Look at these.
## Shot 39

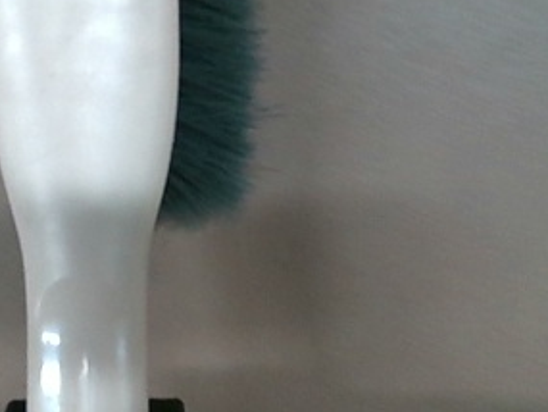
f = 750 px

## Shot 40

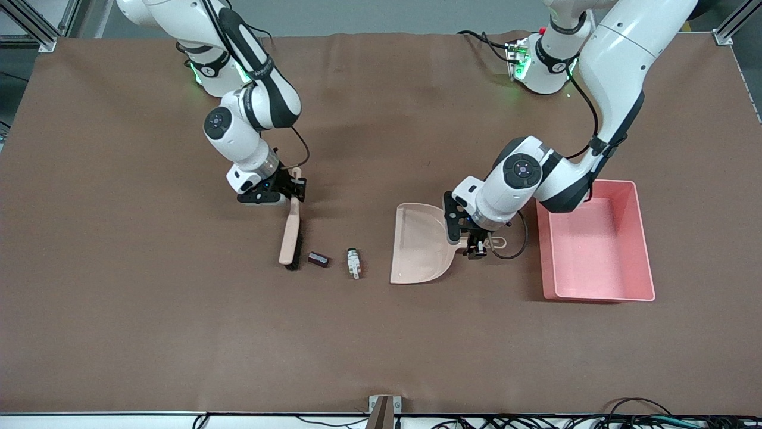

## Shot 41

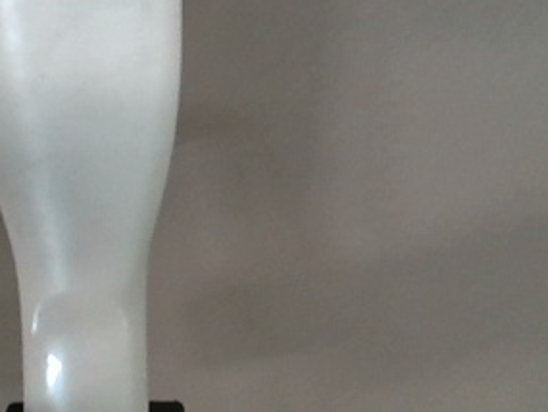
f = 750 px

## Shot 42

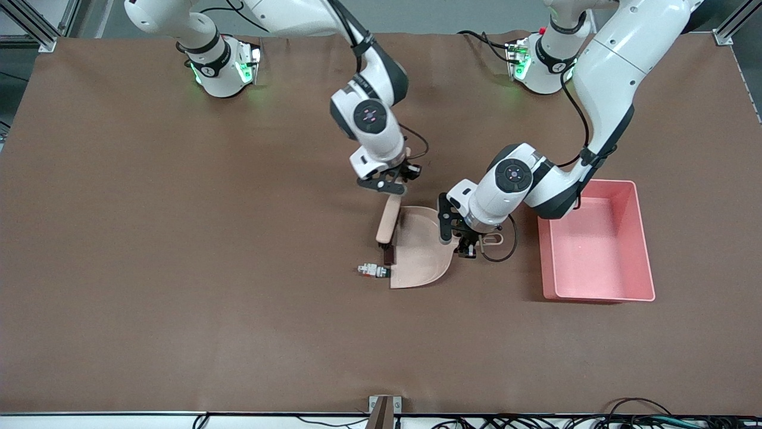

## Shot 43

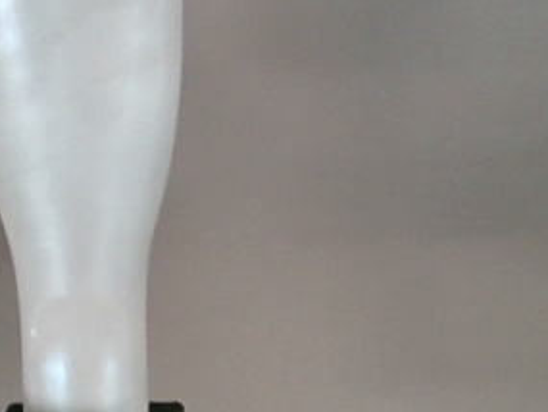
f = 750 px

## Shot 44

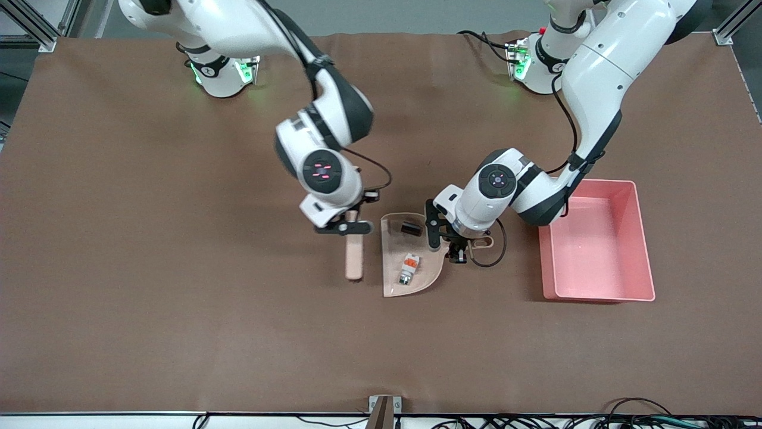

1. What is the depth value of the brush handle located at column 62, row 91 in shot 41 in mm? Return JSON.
{"estimate_mm": 120}
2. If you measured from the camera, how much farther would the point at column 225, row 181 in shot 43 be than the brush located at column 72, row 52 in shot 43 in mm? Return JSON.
{"estimate_mm": 167}
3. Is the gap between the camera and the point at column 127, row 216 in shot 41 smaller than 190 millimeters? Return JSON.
{"estimate": true}
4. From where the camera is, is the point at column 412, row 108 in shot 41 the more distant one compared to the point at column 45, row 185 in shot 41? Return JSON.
{"estimate": true}
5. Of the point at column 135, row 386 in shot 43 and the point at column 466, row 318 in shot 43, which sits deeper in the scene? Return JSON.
{"estimate": "point at column 466, row 318 in shot 43"}
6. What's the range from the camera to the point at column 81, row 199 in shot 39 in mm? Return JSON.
{"estimate_mm": 124}
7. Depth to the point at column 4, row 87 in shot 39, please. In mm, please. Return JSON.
{"estimate_mm": 122}
